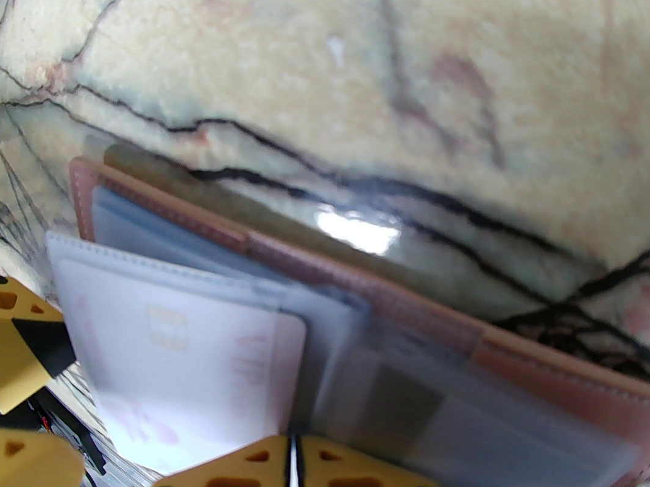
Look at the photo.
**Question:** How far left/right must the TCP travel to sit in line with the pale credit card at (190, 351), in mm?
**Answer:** left: 24 millimeters

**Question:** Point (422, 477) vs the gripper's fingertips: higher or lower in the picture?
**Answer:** lower

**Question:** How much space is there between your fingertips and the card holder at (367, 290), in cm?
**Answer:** 4.5 centimeters

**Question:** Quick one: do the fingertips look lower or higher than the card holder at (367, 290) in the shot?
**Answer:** lower

